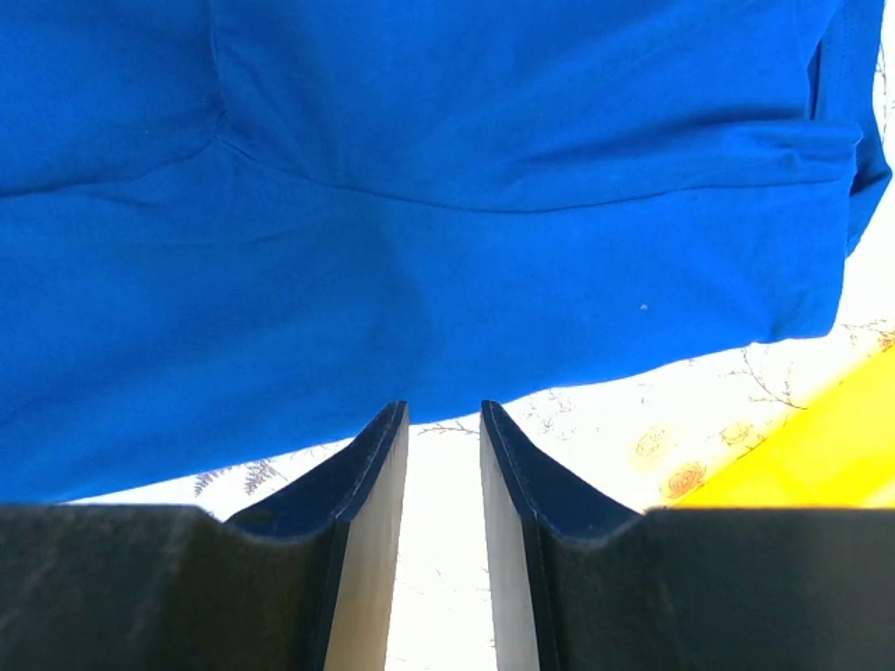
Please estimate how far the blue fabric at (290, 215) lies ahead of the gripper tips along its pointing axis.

4.4 cm.

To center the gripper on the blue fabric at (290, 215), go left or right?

Left.

